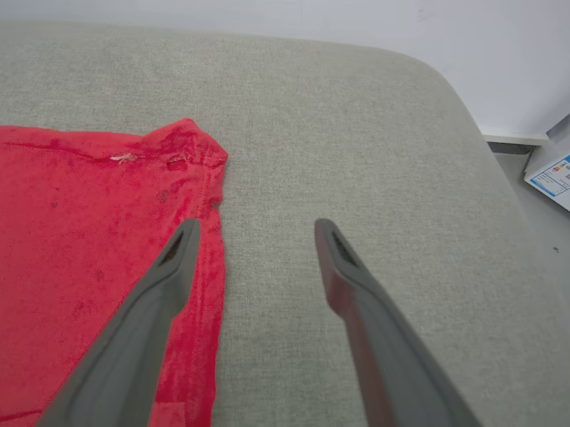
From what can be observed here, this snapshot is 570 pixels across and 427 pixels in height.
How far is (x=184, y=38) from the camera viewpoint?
31.5cm

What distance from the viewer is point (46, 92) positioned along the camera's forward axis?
227mm

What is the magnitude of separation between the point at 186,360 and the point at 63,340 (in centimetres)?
6.7

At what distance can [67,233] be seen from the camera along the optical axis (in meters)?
0.168

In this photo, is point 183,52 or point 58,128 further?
point 183,52

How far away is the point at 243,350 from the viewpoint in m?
0.165

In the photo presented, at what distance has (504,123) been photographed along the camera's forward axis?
760mm

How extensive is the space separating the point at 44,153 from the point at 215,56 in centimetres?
19.4

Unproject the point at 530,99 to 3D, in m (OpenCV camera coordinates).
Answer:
(0.557, -0.260, 0.697)

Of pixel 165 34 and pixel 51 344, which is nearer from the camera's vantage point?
pixel 51 344

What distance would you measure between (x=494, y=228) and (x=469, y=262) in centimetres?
4.7

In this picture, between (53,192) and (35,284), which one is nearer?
(35,284)

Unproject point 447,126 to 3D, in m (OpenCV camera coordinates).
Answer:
(0.162, -0.088, 0.307)

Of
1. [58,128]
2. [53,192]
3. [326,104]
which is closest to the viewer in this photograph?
[53,192]

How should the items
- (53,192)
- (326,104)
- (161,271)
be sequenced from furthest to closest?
(326,104), (53,192), (161,271)

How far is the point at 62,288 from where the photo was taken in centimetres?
15.3

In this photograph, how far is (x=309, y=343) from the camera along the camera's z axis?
17.4cm

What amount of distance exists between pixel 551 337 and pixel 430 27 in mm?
519

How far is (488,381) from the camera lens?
188 mm

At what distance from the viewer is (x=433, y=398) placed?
5.8 centimetres

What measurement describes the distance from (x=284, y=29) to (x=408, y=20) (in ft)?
0.697

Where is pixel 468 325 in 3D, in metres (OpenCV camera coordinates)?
(0.121, 0.074, 0.203)

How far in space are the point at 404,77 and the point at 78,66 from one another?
0.342m
